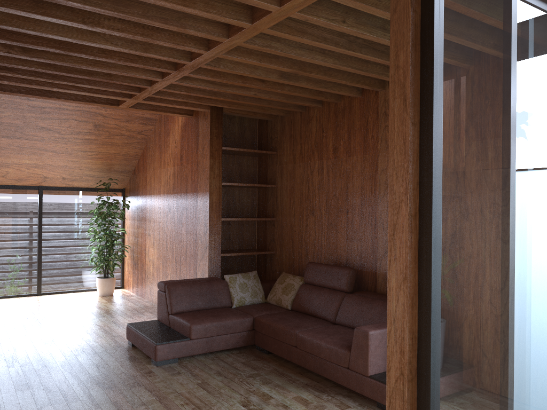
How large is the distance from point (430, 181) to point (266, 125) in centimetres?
406

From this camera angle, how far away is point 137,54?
3.18m

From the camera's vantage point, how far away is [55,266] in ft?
22.5

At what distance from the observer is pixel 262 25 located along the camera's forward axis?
8.72 ft

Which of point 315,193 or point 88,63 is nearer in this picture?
point 88,63

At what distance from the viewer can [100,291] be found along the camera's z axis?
6712 mm

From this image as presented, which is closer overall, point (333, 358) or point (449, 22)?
point (449, 22)

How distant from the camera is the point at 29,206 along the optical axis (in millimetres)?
6672

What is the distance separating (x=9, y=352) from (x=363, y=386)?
3.06 m

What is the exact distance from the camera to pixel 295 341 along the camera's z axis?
3746 millimetres

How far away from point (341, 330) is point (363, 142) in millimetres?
1670

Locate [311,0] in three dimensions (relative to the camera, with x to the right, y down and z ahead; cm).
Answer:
(15, -102, 234)

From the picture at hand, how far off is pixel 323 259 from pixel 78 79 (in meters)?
2.75

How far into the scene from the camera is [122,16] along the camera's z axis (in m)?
2.55

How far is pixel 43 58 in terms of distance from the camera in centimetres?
332

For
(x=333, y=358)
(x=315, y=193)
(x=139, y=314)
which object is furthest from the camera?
(x=139, y=314)

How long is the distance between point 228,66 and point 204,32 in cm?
72

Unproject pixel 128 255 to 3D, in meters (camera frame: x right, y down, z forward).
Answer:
(-2.33, 0.73, 7.21)

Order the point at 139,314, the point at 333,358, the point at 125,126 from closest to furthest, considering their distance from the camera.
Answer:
the point at 333,358, the point at 139,314, the point at 125,126

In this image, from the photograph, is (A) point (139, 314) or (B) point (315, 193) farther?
(A) point (139, 314)

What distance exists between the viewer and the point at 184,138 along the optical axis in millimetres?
5481

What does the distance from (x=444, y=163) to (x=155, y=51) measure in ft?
7.45

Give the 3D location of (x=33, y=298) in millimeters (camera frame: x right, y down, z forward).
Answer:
(-3396, 1247, 6490)
